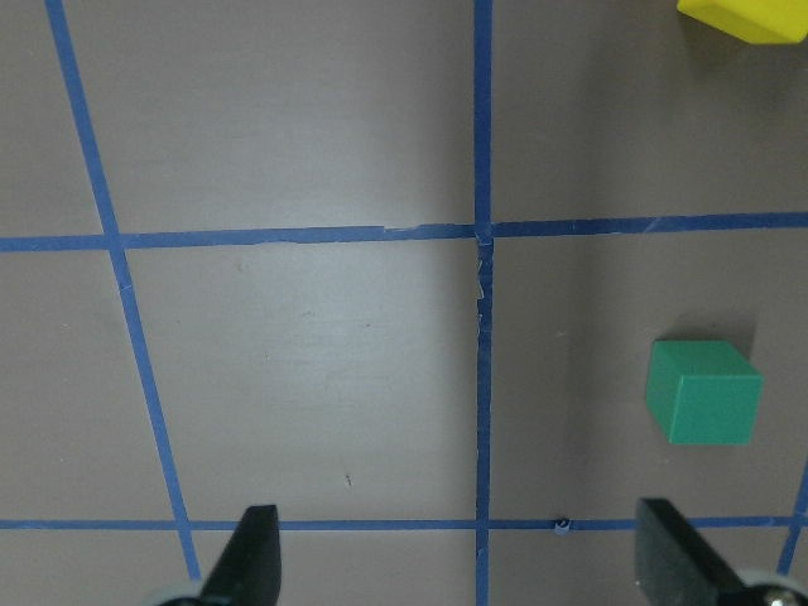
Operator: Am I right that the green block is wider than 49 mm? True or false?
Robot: true
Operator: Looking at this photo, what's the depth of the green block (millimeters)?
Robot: 351 mm
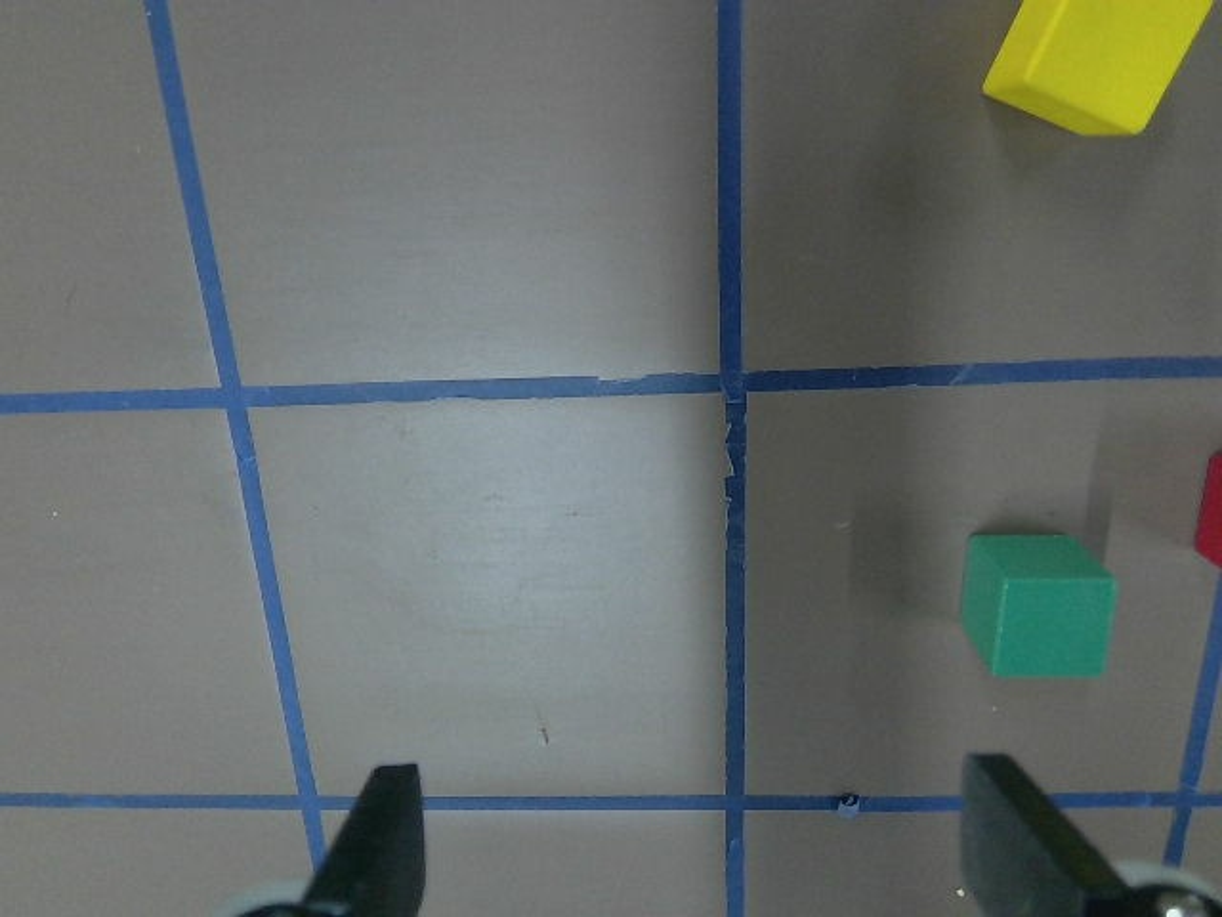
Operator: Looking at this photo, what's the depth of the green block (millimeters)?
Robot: 385 mm
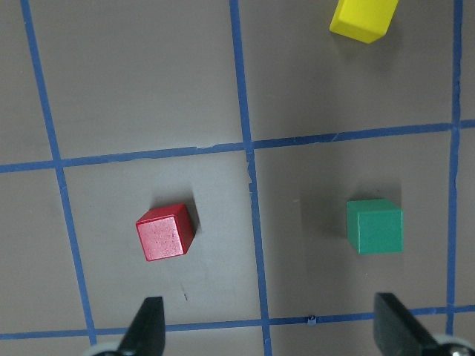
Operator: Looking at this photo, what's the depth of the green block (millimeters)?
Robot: 375 mm
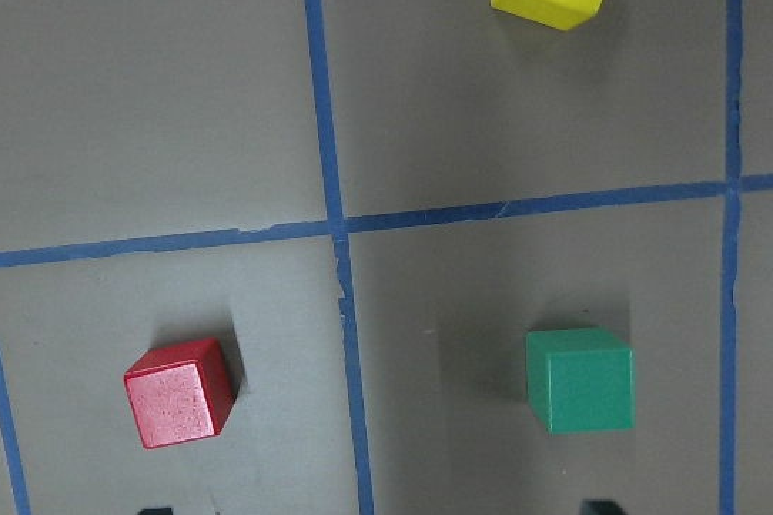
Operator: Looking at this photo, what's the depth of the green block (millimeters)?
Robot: 377 mm
